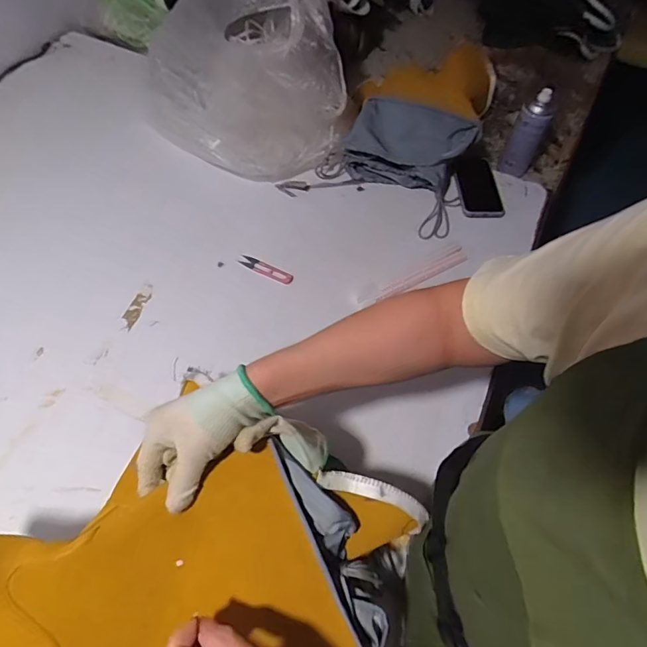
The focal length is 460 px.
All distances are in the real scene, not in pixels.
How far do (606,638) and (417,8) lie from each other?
152.8 centimetres

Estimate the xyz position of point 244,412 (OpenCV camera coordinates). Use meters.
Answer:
(-0.068, 0.078, 0.397)

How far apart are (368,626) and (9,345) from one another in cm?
65.6

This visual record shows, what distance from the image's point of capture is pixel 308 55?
850 millimetres

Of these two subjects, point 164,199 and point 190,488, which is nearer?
point 190,488

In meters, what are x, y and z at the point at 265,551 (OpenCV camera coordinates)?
(-0.051, 0.200, 0.399)

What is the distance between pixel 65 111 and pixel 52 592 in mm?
937

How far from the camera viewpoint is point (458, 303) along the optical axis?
404 mm

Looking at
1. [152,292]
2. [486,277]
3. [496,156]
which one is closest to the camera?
[486,277]

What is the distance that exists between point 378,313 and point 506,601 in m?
0.238

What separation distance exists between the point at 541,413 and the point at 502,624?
0.462 feet

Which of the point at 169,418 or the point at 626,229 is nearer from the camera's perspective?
the point at 626,229

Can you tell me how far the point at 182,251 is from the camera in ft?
2.642

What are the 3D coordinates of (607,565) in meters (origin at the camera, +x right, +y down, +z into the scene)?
(0.130, 0.111, 0.209)

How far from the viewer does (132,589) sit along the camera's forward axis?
36.8 cm

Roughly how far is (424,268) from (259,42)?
1.701ft

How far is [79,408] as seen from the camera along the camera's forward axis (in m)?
0.660

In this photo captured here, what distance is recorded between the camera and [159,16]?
1101mm

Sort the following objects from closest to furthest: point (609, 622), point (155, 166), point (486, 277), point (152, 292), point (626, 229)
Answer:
point (609, 622) < point (626, 229) < point (486, 277) < point (152, 292) < point (155, 166)

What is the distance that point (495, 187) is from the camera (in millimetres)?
896

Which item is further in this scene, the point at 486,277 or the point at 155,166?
the point at 155,166

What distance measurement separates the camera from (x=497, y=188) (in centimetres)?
90.2

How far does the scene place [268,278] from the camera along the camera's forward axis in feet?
2.571
